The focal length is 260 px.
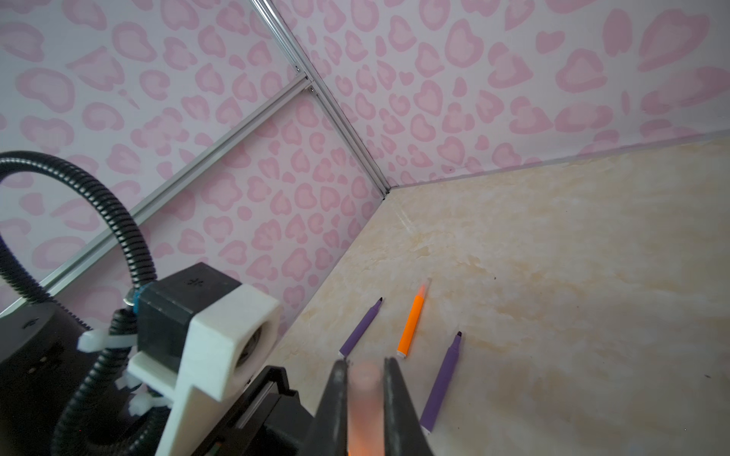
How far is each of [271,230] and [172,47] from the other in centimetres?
43.7

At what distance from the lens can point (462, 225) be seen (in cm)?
50.8

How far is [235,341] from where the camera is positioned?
0.091 metres

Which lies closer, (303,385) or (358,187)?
(303,385)

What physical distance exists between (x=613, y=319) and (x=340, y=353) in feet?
1.230

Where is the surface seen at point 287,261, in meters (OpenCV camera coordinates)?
(-0.214, 0.086, 0.723)

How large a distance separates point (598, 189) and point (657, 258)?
0.439 feet

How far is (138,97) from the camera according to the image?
0.532 metres

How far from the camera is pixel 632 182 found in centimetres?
35.7

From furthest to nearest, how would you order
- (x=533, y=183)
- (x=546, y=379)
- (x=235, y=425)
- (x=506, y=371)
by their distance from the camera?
(x=533, y=183)
(x=506, y=371)
(x=546, y=379)
(x=235, y=425)

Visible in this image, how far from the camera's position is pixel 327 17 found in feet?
1.940

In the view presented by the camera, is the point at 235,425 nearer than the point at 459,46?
Yes

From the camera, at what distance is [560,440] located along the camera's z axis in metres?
0.233

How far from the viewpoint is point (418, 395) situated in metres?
0.336

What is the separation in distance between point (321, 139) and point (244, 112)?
217 mm

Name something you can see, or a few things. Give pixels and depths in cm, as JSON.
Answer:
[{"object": "purple marker pen", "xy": [361, 327], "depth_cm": 47.0}]

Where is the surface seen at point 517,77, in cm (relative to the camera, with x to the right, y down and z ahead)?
(27.1, -25.0, 44.8)

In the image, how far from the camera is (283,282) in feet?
2.354
